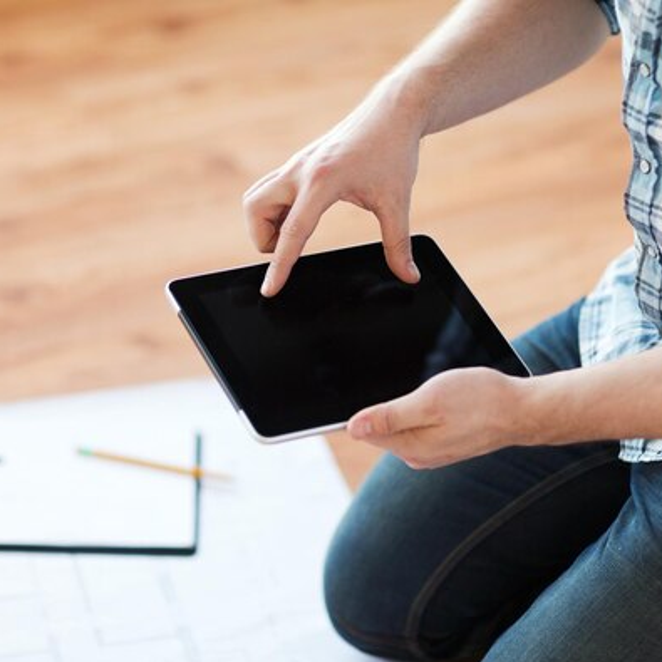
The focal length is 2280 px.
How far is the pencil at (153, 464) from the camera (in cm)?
243.9
